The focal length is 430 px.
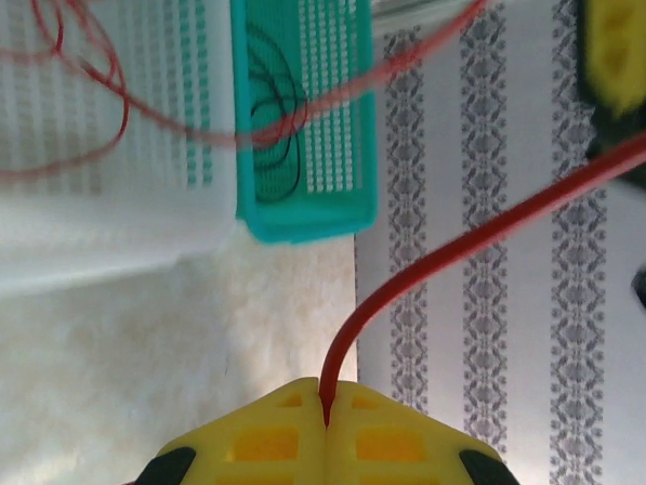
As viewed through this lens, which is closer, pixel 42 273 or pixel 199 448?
pixel 199 448

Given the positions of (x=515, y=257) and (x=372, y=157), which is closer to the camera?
(x=372, y=157)

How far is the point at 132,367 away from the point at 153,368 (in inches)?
0.89

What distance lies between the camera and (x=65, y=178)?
12.40 inches

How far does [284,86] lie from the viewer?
55.2 cm

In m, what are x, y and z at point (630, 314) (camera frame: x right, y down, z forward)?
(0.440, 0.103, 0.601)

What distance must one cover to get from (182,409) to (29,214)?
231 millimetres

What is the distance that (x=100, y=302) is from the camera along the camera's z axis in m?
0.345

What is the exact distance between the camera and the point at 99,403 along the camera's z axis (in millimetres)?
342

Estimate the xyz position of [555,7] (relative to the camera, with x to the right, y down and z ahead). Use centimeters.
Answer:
(34.1, -34.5, 62.3)

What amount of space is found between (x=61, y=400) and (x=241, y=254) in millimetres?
230

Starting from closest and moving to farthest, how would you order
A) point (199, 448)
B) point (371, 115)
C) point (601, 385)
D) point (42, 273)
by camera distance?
point (199, 448), point (42, 273), point (371, 115), point (601, 385)

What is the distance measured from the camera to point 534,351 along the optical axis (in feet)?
2.198

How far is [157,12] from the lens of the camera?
1.076ft

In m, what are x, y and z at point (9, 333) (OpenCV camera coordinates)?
(-0.216, 0.063, 0.288)

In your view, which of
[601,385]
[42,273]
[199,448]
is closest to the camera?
[199,448]

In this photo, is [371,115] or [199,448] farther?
[371,115]

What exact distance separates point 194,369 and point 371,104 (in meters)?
0.381

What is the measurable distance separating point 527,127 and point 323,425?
0.695 meters

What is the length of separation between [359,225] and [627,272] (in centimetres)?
40.2

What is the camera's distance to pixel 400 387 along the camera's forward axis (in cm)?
78.8

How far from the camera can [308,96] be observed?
1.872 ft

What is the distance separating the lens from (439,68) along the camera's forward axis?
2.349 feet
